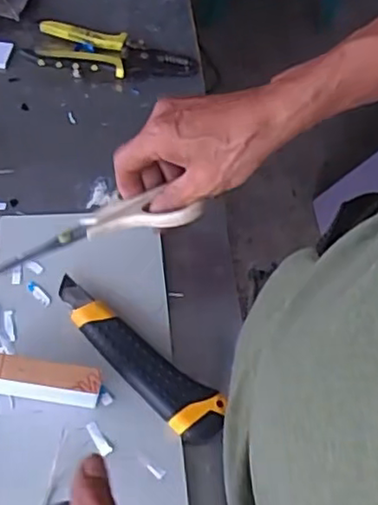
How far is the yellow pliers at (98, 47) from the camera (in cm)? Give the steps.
Edges: (38, 46), (195, 73)
True size across the line of sight ≈ 16.2 cm
Apparent size = √((195 - 38)² + (73 - 46)²) = 159 px
Focal length ≈ 640 px
Depth = focal length · true size / apparent size = 640 · 16.2 / 159 = 65.2 cm
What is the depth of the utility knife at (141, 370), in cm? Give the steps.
Edges: (62, 278), (218, 435)
True size across the line of sight ≈ 16.9 cm
Apparent size = √((218 - 62)² + (435 - 278)²) = 221 px
Depth = focal length · true size / apparent size = 640 · 16.9 / 221 = 48.9 cm
